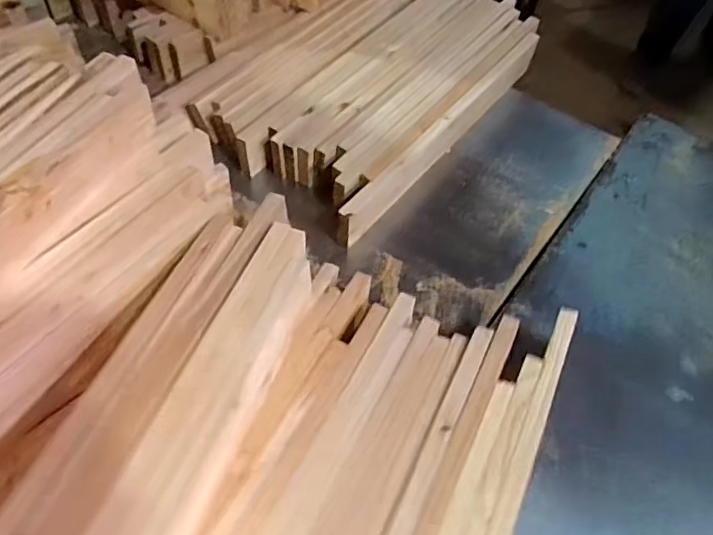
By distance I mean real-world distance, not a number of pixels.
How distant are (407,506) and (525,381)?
7.13 inches

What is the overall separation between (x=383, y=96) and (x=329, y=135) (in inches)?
4.73

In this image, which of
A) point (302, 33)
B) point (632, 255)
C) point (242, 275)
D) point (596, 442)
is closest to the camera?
point (242, 275)

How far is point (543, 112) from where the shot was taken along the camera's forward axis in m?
0.999

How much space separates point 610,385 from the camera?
2.262 ft

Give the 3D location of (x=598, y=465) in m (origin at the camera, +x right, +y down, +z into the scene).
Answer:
(0.264, 0.216, 0.629)

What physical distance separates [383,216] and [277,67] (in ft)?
0.995

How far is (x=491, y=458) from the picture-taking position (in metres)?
0.534

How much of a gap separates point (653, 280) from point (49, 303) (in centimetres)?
72.9

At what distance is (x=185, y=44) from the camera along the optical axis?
0.929 meters

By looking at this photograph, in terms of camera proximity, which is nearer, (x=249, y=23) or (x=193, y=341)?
(x=193, y=341)

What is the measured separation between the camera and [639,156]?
936mm

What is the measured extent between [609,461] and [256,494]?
38.6cm

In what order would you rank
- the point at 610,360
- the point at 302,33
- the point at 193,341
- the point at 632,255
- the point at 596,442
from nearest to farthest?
the point at 193,341 → the point at 596,442 → the point at 610,360 → the point at 632,255 → the point at 302,33

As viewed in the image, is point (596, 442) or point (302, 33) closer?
point (596, 442)

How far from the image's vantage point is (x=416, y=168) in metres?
0.833

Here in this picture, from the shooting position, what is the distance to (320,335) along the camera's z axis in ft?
2.018

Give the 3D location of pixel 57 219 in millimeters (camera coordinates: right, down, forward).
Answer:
(-301, -49, 580)

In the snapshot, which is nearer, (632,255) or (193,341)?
(193,341)

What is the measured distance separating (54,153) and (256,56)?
447mm

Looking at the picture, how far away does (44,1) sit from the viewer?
103.7 centimetres

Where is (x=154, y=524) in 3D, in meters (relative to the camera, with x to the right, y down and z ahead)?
(-0.148, 0.188, 0.422)

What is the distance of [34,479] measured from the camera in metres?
0.429
